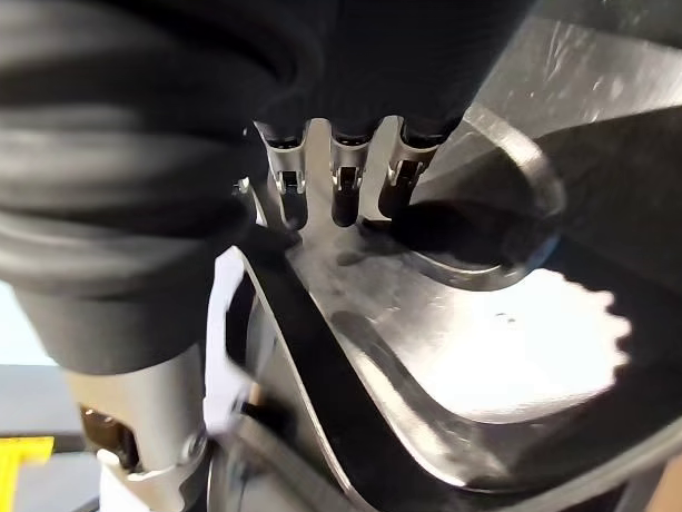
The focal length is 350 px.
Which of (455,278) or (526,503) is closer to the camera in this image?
(526,503)

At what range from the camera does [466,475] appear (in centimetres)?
11.5

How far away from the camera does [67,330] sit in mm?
60

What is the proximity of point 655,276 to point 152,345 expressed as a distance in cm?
14.5

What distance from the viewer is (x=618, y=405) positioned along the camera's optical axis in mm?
105

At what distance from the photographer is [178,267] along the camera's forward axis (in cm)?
6.0

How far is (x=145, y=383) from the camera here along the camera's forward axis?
7.2 centimetres

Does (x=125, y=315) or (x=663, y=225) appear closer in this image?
(x=125, y=315)

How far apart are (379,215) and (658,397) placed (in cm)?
12.9

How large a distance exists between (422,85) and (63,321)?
8.2 centimetres

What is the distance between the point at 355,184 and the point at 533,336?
89mm

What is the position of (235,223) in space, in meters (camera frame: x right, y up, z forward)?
(-0.020, 0.006, 0.066)

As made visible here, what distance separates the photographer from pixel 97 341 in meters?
0.063

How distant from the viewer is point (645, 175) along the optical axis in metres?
0.124

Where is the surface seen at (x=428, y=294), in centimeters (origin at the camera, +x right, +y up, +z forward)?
(4.5, -2.0, 18.1)

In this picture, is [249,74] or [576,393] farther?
[576,393]

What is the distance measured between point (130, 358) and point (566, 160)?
158 millimetres

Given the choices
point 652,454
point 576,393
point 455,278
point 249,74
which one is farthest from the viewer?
point 455,278

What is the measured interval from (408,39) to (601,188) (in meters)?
0.105

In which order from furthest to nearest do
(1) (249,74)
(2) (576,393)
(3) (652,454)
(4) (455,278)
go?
(4) (455,278)
(2) (576,393)
(3) (652,454)
(1) (249,74)

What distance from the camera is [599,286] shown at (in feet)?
0.398

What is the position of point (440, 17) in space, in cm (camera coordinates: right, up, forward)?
(1.7, 4.1, 6.4)

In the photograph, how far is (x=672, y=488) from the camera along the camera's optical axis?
9.7 cm
